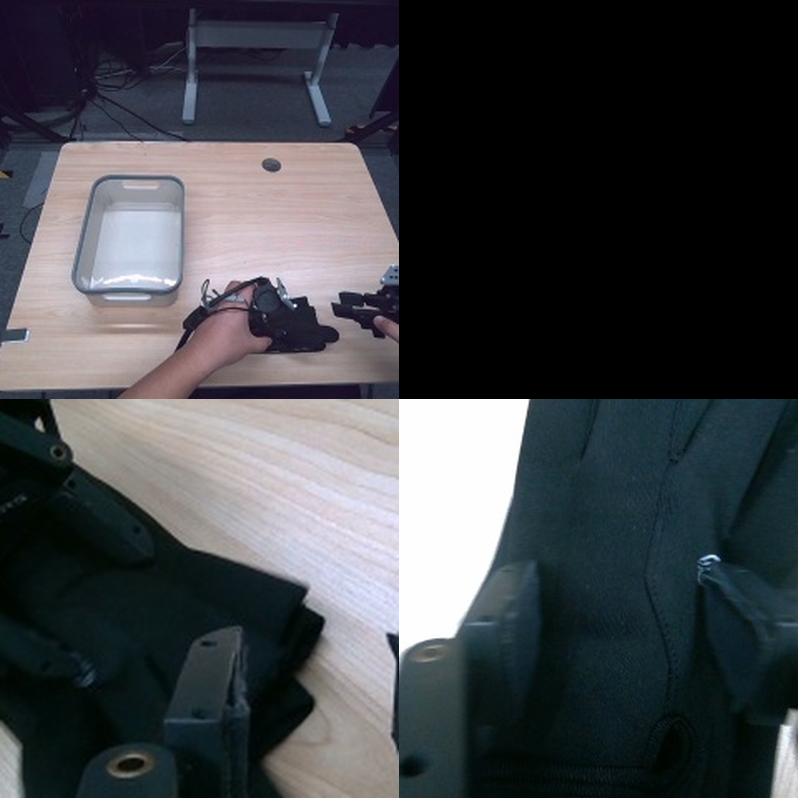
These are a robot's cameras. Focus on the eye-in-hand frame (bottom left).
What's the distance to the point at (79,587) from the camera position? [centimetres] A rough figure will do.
About 22 centimetres.
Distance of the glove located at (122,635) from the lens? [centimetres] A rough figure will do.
It's about 20 centimetres away.
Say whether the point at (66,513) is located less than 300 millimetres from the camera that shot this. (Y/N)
Y
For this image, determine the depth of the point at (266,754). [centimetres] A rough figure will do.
Somewhere near 16 centimetres.
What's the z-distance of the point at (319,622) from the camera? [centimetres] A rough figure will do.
Approximately 18 centimetres.
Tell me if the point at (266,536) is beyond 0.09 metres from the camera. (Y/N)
Y
